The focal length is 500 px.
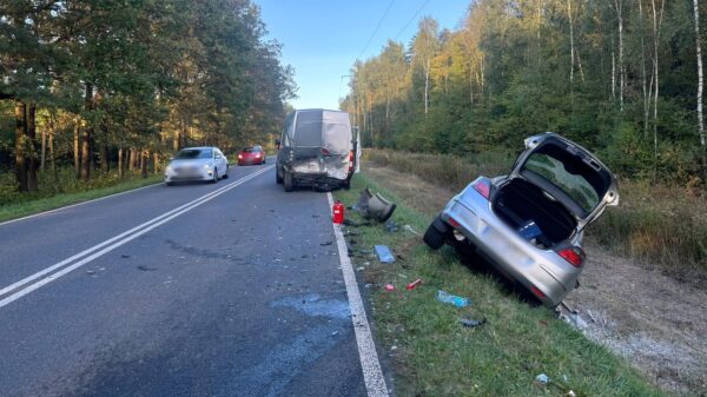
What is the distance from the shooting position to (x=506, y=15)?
36406 mm

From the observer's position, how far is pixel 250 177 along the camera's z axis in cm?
2242

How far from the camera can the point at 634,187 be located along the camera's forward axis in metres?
14.3

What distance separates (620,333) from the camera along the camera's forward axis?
5.69 metres

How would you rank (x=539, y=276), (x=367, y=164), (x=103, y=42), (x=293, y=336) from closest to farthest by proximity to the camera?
(x=293, y=336) < (x=539, y=276) < (x=103, y=42) < (x=367, y=164)

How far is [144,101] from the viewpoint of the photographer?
2039 centimetres

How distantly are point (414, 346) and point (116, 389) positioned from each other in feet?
6.85

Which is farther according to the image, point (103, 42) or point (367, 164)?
point (367, 164)

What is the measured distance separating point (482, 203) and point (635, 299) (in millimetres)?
3222

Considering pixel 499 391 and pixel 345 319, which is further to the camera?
pixel 345 319

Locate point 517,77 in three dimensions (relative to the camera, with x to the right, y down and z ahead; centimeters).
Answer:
(1021, -754, 3088)

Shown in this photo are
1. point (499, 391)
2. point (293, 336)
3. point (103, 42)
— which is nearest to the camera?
point (499, 391)

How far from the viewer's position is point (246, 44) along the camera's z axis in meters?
33.6

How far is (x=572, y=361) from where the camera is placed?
3.65 m

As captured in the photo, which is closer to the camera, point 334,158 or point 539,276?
point 539,276

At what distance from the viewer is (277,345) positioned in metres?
3.89

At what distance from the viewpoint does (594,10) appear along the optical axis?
24.6 m

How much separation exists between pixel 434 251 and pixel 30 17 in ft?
58.8

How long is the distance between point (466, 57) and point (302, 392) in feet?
148

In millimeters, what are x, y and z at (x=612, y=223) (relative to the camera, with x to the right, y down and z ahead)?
(5549, 531, 10664)

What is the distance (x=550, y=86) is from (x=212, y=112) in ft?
77.6

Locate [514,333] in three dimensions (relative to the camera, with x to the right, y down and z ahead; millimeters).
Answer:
(1323, 1115, 4090)

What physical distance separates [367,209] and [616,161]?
13883mm
